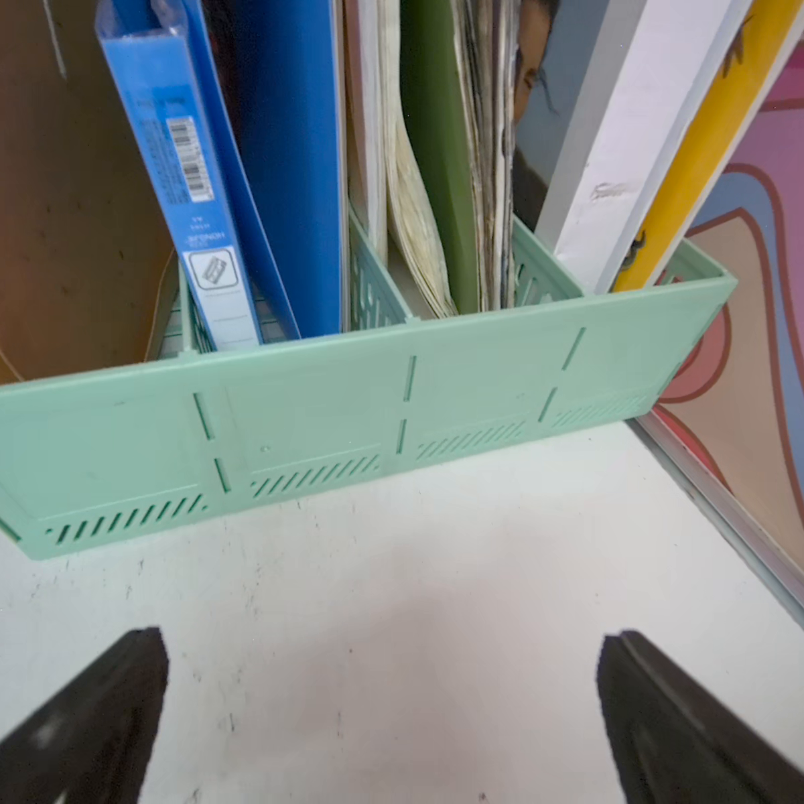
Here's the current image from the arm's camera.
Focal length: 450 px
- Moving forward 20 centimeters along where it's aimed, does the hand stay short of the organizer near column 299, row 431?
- no
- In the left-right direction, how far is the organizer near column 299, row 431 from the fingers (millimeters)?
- 40 millimeters to the left
